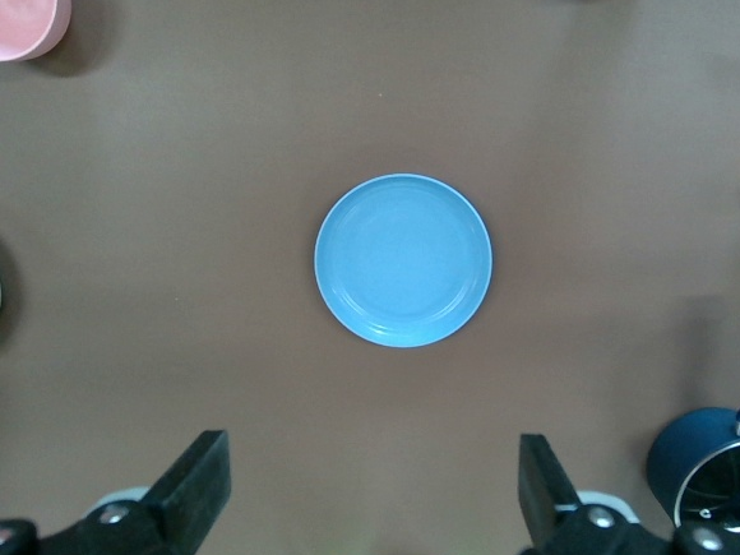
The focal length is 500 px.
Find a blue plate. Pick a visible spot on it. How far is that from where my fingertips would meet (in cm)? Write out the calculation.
Where the fingertips would meet: pixel (379, 445), depth ≈ 16.4 cm
Blue plate: pixel (403, 260), depth ≈ 57.7 cm
Forward = object depth - fingertip depth = 57.7 - 16.4 = 41.3 cm
Right of the fingertips ≈ 0.2 cm
Down from the fingertips ≈ -6.6 cm
Straight-line distance = √(forward² + right² + down²) = √(41.3² + 0.2² + (-6.6)²) = 41.8 cm
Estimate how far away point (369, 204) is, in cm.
55.8
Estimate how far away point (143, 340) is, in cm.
60.2
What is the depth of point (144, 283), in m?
0.59
